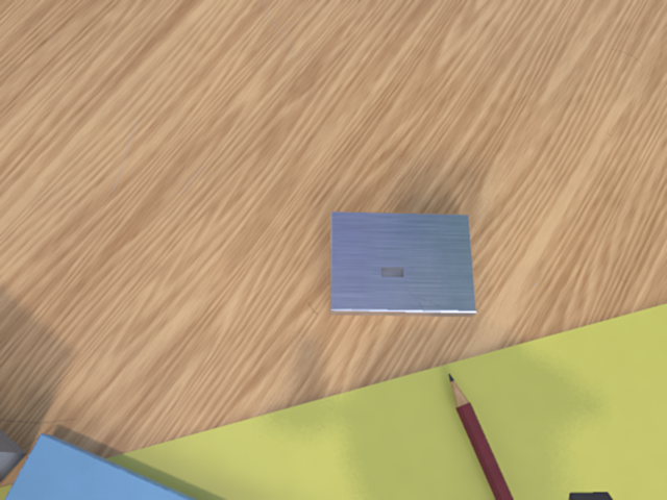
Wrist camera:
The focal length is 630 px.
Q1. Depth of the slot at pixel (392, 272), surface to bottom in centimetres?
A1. 0.7

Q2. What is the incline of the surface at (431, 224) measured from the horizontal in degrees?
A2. 0

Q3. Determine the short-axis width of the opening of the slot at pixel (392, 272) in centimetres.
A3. 0.5

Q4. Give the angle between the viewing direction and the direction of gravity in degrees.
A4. 20

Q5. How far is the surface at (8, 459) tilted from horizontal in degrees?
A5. 90

